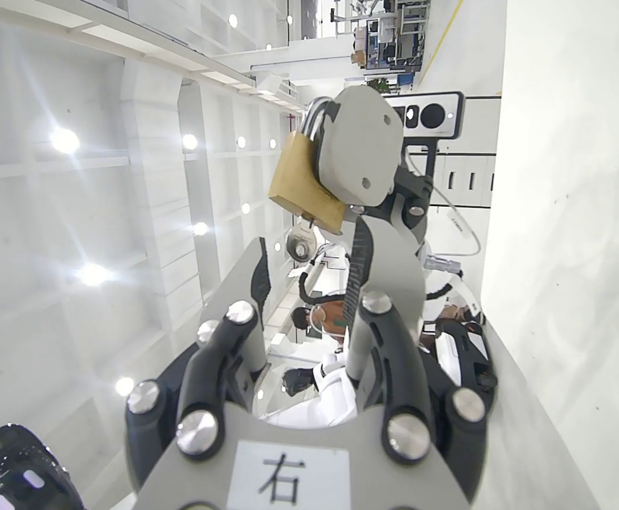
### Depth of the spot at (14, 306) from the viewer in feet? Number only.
8.3

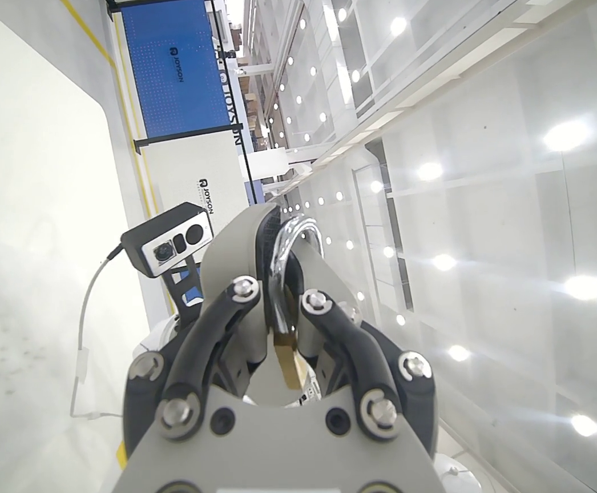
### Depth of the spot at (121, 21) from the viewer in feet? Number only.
8.3

